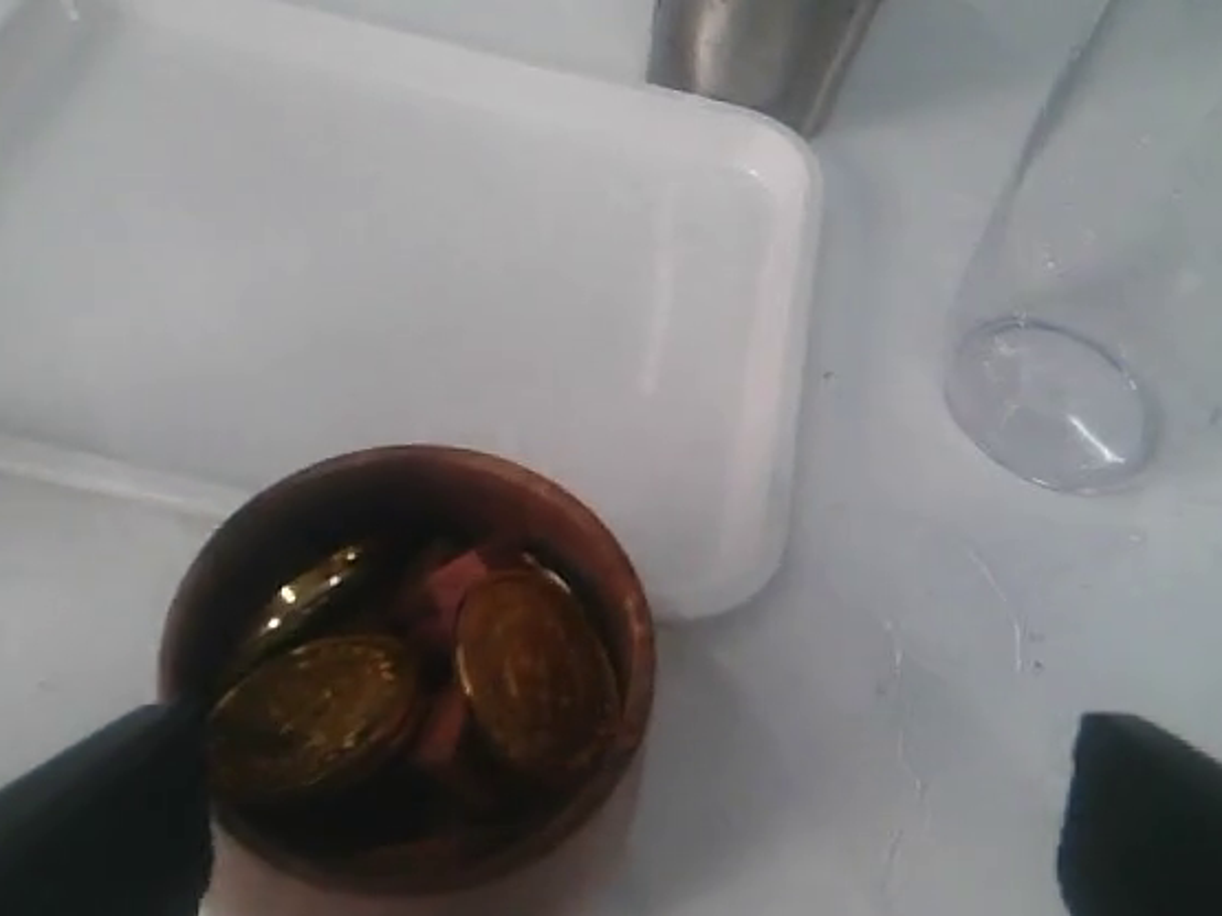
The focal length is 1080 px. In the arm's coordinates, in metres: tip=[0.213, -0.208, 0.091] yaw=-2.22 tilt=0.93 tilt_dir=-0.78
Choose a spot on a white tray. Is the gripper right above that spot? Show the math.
White tray: pixel (359, 263)
Spot straight below the gripper: (592, 836)
Offset right in the image ~ -0.053 m
Offset up in the image ~ 0.164 m
Image right, in the arm's axes = (cos(yaw), sin(yaw)) = (cos(-2.22), sin(-2.22)) = (-0.605, -0.797)
Image up, in the arm's axes = (-sin(yaw), cos(yaw)) = (0.797, -0.605)
Move = offset right * image right + offset up * image up = -0.053 * (-0.605, -0.797) + 0.164 * (0.797, -0.605) = (0.163, -0.057) m
New position = tip + move = (0.213, -0.208) + (0.163, -0.057) = (0.376, -0.265) m
Length of the move = sqrt(0.163**2 + (-0.057)**2) = 0.173 m
Lined up (within 0.02 m)? 0.173 >= 0.02, so no
